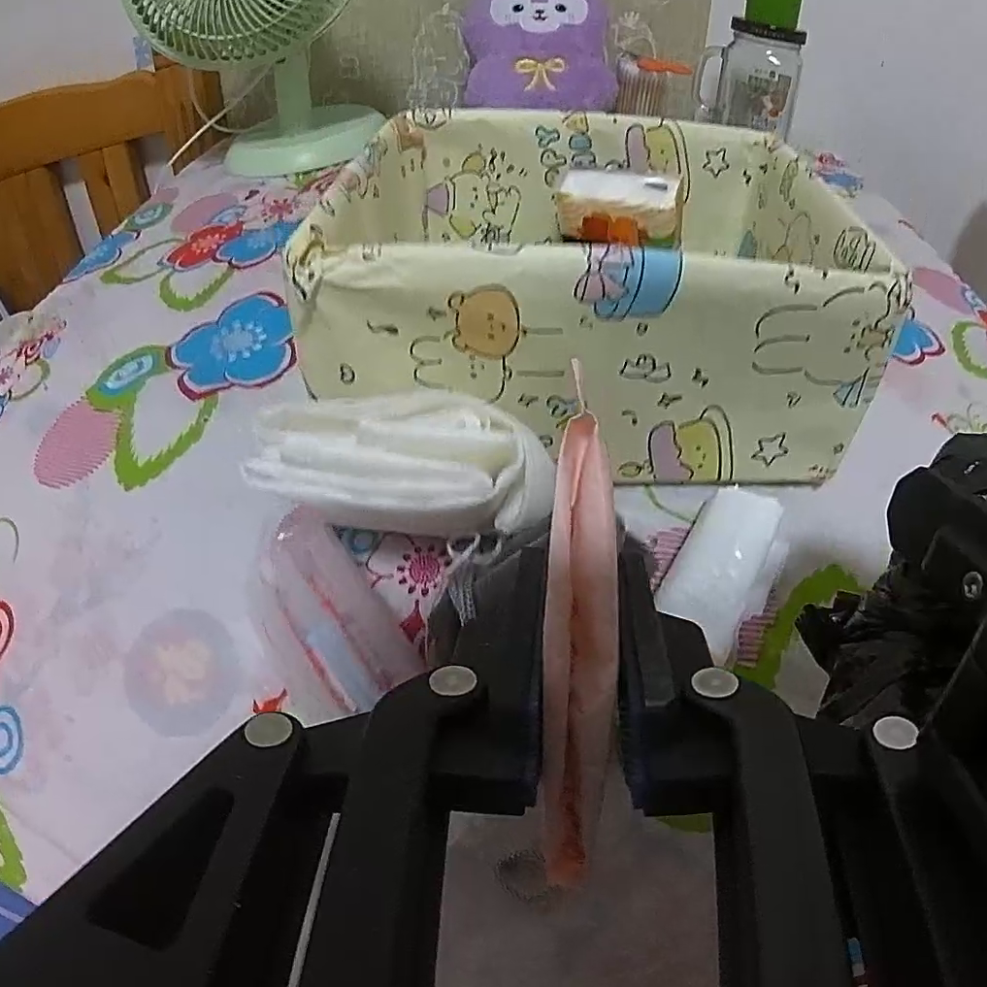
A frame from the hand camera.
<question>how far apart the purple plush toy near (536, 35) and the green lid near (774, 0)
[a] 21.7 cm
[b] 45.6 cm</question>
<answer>a</answer>
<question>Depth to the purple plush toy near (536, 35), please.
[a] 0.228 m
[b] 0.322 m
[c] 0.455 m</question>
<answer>c</answer>
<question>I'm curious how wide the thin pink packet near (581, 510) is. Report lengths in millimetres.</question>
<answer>11 mm</answer>
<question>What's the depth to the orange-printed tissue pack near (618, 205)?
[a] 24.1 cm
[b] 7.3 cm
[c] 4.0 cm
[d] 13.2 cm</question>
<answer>a</answer>
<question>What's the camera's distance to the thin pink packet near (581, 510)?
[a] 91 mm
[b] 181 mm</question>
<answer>a</answer>
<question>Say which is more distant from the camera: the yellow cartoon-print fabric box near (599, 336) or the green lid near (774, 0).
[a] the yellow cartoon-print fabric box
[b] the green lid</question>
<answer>b</answer>
